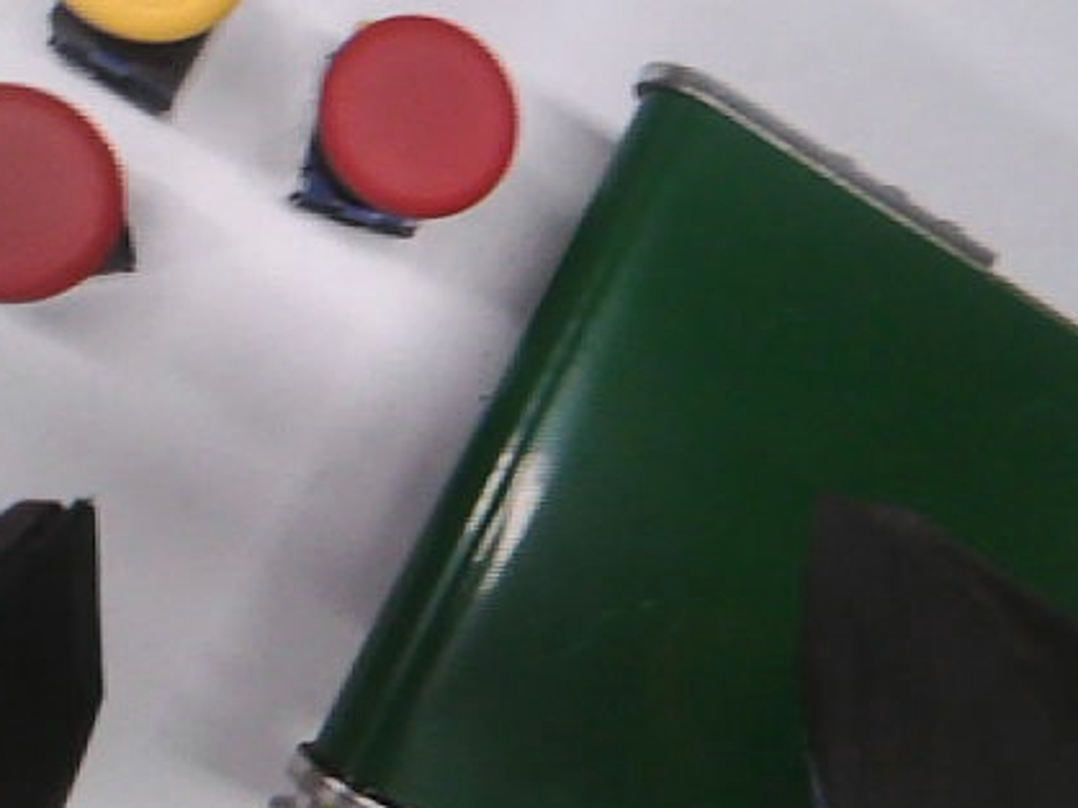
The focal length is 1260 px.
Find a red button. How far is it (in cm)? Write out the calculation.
Position in the image: (9, 202)
Endpoints: (6, 86), (6, 299)
Span in pixels = 299 − 86 = 213 px
Physical span ≈ 3.7 cm
Distance = focal length × physical span ÷ span in pixels = 1260 × 3.7 ÷ 213 = 21.9 cm
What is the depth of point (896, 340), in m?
0.260
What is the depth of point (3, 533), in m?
0.104
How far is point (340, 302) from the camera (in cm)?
30.7
